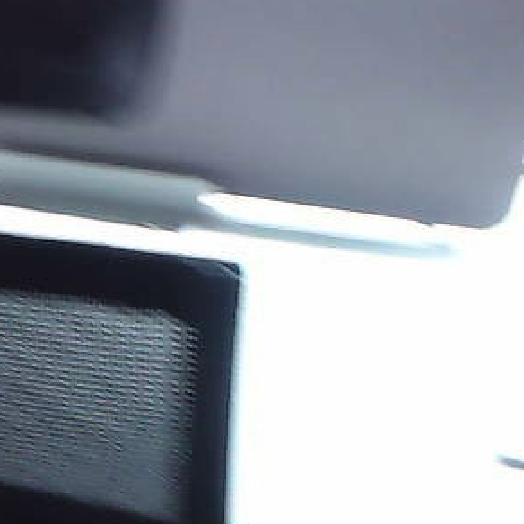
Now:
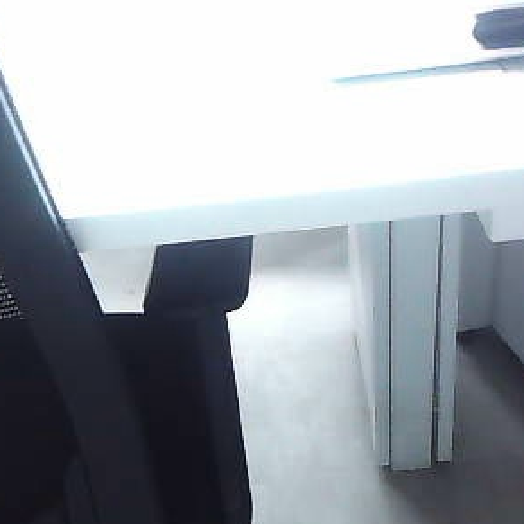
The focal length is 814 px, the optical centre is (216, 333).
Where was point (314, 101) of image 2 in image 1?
[477, 478]
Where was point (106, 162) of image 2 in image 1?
[282, 488]
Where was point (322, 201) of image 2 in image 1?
out of view
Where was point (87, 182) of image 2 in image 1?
[263, 507]
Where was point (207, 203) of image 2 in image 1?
out of view
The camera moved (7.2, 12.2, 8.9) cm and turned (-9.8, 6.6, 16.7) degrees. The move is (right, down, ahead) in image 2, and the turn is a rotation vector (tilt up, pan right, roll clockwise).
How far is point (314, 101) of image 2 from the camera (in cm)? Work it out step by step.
Same point in image 1: (477, 478)
Lens distortion: small
Without the rotation = (477, 478) rotated by (9.8, -6.6, -16.7) degrees = (386, 272)
Disparity in y = 272 - 101 = 171 px
Pixels from centre = 272 - 333 = -61 px
Depth = (focal length × move down - pixels from centre × move ahead) / disparity = (814 × 12.2 - (-61) × 8.9) / 171 = (9930.8 - (-542.9)) / 171 = 10473.7 / 171 = 61.2 cm
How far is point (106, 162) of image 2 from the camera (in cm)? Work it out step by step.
Same point in image 1: (282, 488)
Lens distortion: small
Without the rotation = (282, 488) rotated by (9.8, -6.6, -16.7) degrees = (210, 337)
Disparity in y = 337 - 162 = 175 px
Pixels from centre = 337 - 333 = 4 px
Depth = (focal length × move down - pixels from centre × move ahead) / disparity = (814 × 12.2 - 4 × 8.9) / 175 = (9930.8 - 35.6) / 175 = 9895.2 / 175 = 56.5 cm
